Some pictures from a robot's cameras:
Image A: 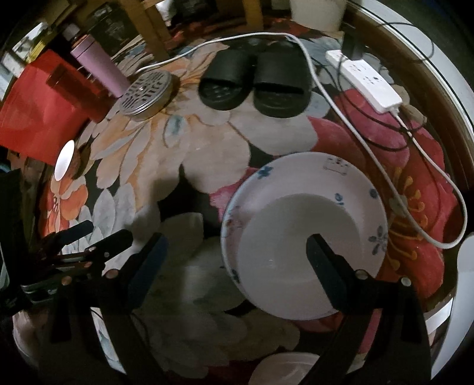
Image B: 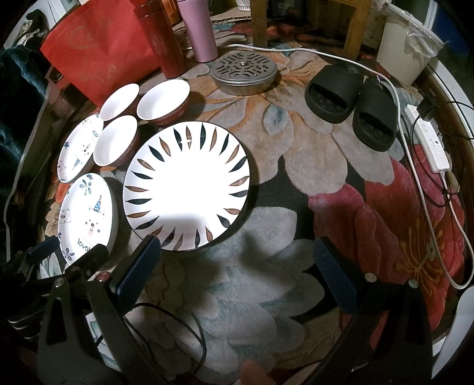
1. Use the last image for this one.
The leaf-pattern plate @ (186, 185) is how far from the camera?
27.3 cm
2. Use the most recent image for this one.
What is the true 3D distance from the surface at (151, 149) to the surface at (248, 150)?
16.4 cm
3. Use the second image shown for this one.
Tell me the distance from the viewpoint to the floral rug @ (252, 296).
21.0 cm
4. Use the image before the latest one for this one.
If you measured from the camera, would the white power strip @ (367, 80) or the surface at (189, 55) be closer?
the white power strip @ (367, 80)
